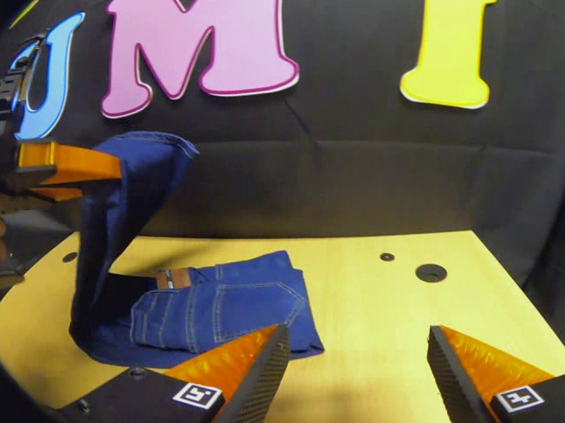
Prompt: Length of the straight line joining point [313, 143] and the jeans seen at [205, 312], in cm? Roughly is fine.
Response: 31

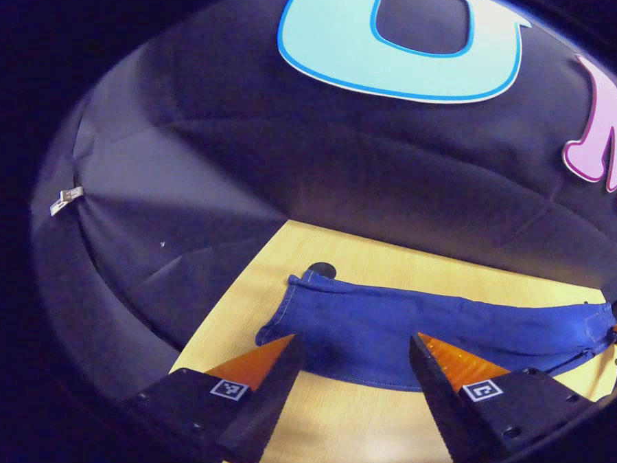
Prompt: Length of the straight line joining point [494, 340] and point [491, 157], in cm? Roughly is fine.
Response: 34

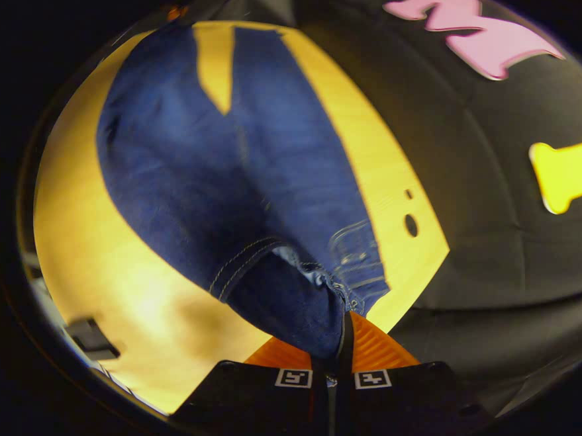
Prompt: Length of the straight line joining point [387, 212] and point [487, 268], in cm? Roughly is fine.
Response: 34

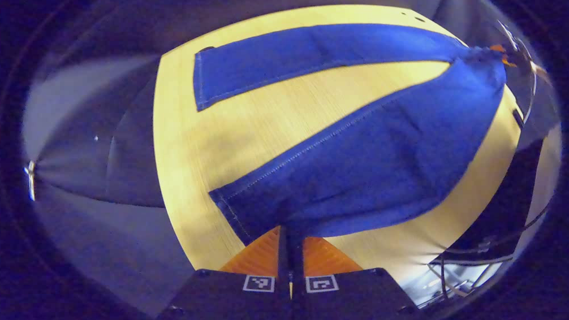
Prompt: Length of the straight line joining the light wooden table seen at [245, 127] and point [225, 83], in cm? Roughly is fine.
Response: 11

